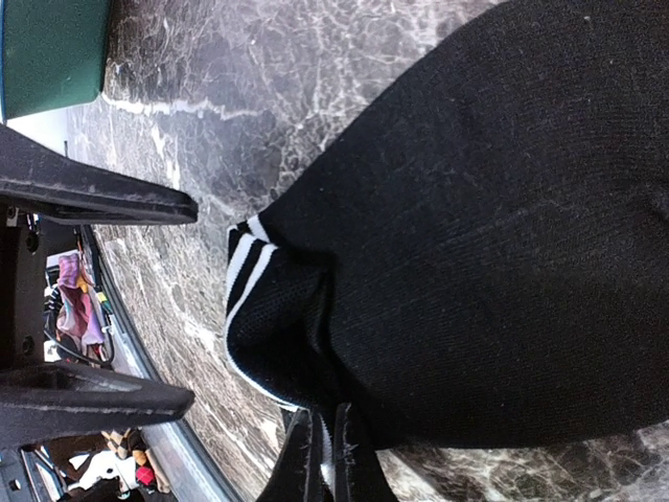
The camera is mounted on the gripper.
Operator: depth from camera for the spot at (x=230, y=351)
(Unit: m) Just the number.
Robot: 0.088
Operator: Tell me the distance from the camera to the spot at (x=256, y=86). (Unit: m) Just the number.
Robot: 0.094
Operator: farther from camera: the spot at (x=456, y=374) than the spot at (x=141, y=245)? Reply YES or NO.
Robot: NO
